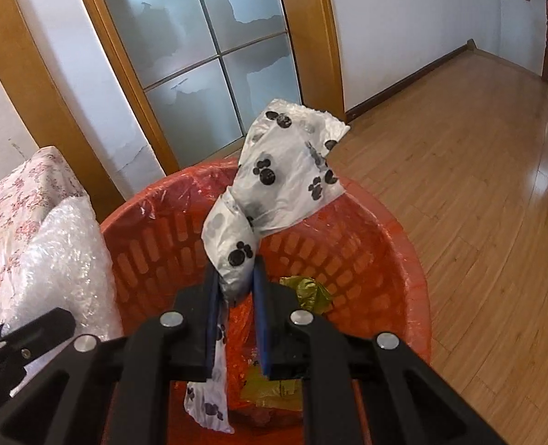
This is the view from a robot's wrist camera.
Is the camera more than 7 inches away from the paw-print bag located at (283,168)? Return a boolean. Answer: False
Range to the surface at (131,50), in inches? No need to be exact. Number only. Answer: 37
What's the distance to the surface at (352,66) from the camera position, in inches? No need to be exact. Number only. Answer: 55
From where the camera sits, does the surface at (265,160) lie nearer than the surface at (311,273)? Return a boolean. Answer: True
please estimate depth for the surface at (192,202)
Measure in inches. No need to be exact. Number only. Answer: 11
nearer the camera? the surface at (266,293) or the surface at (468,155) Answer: surface at (266,293)
